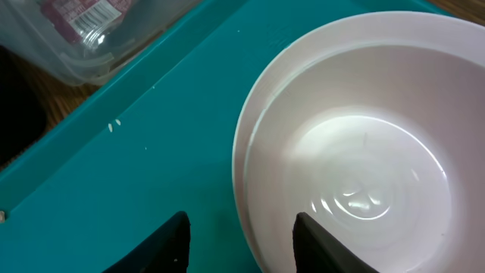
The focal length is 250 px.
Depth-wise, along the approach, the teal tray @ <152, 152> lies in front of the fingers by 6.9 cm.
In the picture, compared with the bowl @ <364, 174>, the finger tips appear lower.
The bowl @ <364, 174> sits 8.5 cm from the gripper's fingertips.
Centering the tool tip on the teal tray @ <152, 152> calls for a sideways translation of 5.8 cm to the left.
